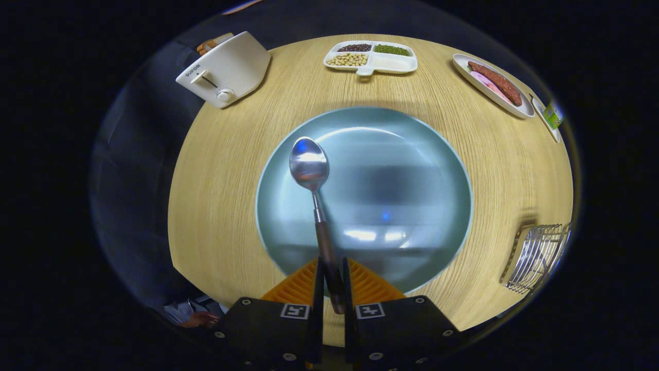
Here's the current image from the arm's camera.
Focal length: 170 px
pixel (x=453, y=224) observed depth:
12.4 centimeters.
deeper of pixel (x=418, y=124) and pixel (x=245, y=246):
Pixel (x=245, y=246).
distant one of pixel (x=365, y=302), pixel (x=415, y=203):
Pixel (x=415, y=203).
